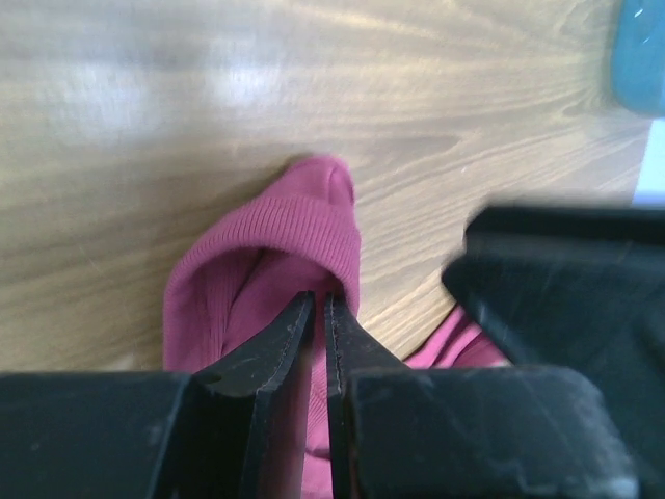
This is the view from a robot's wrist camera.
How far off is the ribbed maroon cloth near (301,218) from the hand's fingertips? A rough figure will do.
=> 4 centimetres.
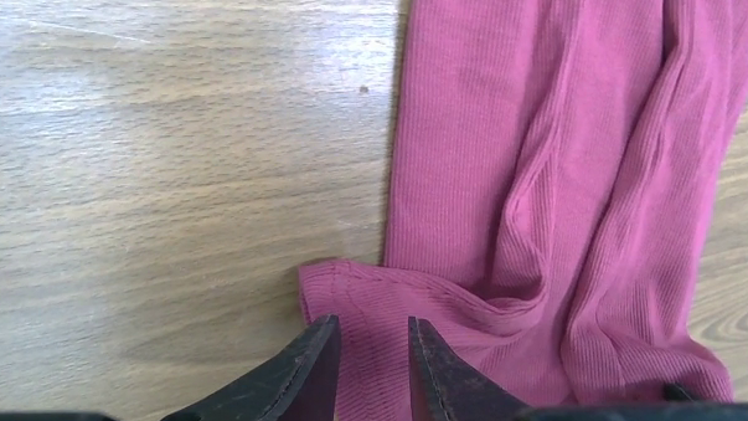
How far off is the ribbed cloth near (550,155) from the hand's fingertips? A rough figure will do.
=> 10 centimetres.
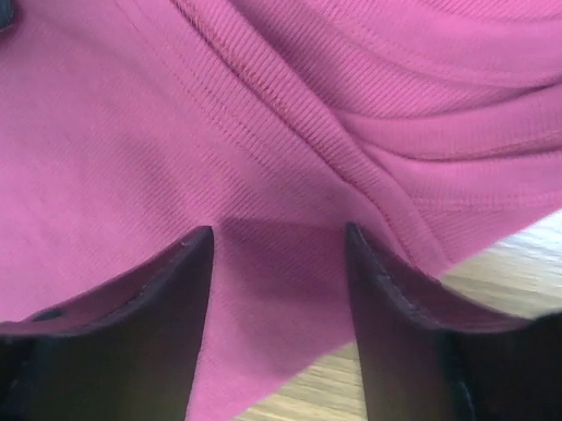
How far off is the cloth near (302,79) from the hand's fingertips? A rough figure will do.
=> 5 centimetres.
